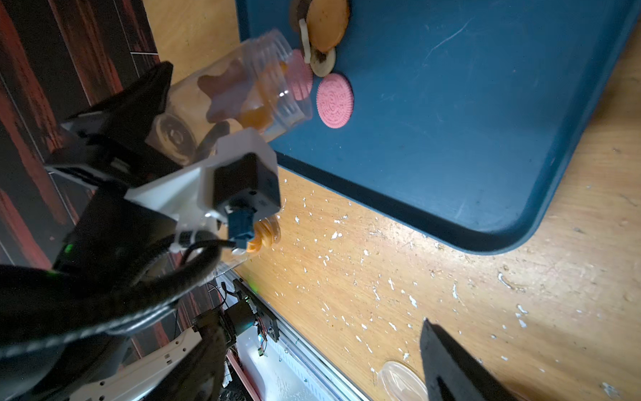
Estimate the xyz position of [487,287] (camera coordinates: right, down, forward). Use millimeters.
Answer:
(120, 58, 173)

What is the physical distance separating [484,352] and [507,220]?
109 millimetres

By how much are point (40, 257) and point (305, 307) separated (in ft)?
2.07

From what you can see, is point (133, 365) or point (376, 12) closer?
point (376, 12)

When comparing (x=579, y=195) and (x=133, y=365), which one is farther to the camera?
(x=133, y=365)

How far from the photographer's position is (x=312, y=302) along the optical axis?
377 millimetres

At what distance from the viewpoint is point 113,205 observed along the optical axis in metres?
0.15

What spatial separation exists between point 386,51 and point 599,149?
0.424 ft

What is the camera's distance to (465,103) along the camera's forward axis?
14.8 cm

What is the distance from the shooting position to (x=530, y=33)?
119 mm

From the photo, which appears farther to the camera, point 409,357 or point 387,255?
point 409,357

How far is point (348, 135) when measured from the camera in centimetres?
22.0

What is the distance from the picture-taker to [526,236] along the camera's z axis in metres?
0.14

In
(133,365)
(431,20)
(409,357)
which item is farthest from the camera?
(133,365)

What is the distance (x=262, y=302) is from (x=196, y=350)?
0.52 metres

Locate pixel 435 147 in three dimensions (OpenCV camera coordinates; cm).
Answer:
(8.0, -3.4, 16.8)

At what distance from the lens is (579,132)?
111mm

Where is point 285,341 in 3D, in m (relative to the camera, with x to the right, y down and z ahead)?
(-0.074, 0.280, 0.508)

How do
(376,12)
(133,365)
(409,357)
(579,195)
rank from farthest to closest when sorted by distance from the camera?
(133,365) → (409,357) → (376,12) → (579,195)

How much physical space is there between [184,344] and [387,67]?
1.791 feet

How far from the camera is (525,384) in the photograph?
0.17 metres

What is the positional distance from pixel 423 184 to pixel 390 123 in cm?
5.0

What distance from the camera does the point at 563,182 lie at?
0.13 metres
